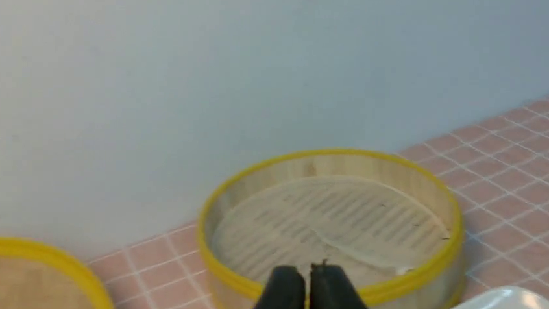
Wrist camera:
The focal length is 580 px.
Distance of the spot at [37, 74] relative to the spot at [372, 164] (inches)? Roughly is fine. Write numbers in words. -> Fourteen inches.
The spot at [372, 164] is less than 50 inches from camera, true? -> Yes.
Which object has the greater depth, the spot at [483, 97] or the spot at [37, 74]? -> The spot at [483, 97].
Depth check: which is nearer the camera, the spot at [6, 134] or the spot at [203, 154]? -> The spot at [6, 134].
what is distance of the spot at [257, 176] to the camera
[inches] Roughly is fine. Write numbers in words. -> Twenty-six inches.
From this vantage point, how far off is the spot at [80, 37] (inches)? Roughly is fine. Write numbers in words. -> Twenty-two inches.
